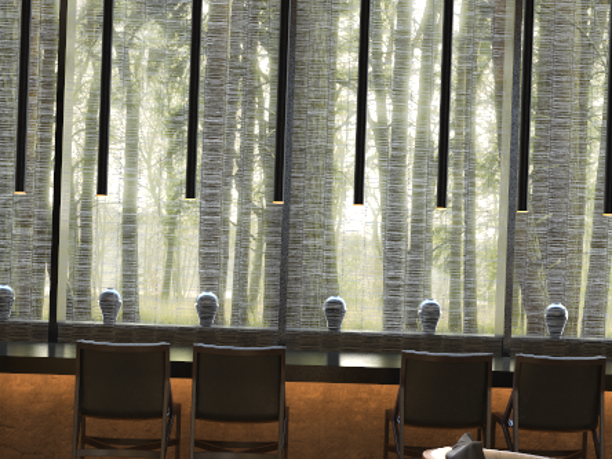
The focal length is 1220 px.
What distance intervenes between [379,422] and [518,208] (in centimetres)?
144

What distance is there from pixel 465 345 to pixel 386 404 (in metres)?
1.44

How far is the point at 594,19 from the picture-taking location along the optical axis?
820cm

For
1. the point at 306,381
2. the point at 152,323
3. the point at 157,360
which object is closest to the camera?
the point at 157,360

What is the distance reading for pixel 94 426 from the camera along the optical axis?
22.3 feet

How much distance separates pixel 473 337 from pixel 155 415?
2771 mm

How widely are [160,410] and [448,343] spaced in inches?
104

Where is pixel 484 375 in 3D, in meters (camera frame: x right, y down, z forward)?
(0.90, 0.74, 6.10)

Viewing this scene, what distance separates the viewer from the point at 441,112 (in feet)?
22.7

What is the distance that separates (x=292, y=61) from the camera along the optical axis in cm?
808

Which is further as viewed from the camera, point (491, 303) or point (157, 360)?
point (491, 303)

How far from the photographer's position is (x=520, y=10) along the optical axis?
8123mm

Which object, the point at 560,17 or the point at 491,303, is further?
the point at 491,303

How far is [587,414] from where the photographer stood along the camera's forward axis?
241 inches

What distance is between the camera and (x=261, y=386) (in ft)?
20.0

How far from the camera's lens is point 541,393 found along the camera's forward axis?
6.10 metres

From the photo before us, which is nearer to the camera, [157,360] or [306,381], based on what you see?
[157,360]

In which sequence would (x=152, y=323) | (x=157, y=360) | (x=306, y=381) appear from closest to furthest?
(x=157, y=360) → (x=306, y=381) → (x=152, y=323)

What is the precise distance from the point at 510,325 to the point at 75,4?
3645 millimetres

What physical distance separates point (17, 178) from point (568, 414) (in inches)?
128

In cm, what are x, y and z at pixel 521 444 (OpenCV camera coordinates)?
(122, 122, 685)

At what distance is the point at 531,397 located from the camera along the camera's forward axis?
6.11m

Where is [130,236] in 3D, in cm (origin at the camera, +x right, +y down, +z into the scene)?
(-300, 13, 2100)
